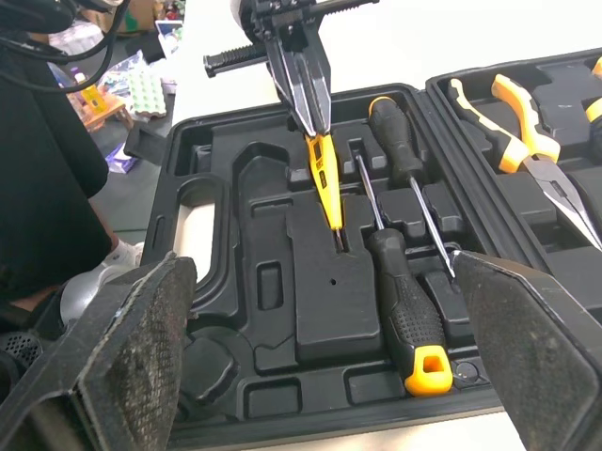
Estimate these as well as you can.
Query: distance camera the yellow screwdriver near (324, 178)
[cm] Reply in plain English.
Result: The yellow screwdriver near (324, 178) lies at roughly 23.3 centimetres from the camera.
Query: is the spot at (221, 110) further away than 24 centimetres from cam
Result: Yep.
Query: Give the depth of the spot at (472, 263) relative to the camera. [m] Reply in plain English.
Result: Along the camera's viewing axis, the spot at (472, 263) is 0.090 metres out.
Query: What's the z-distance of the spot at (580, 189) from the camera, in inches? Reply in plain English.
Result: The camera sees the spot at (580, 189) at a depth of 7.8 inches.
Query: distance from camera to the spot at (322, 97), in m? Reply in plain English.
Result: The depth of the spot at (322, 97) is 0.220 metres.
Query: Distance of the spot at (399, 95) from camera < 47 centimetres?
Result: Yep.
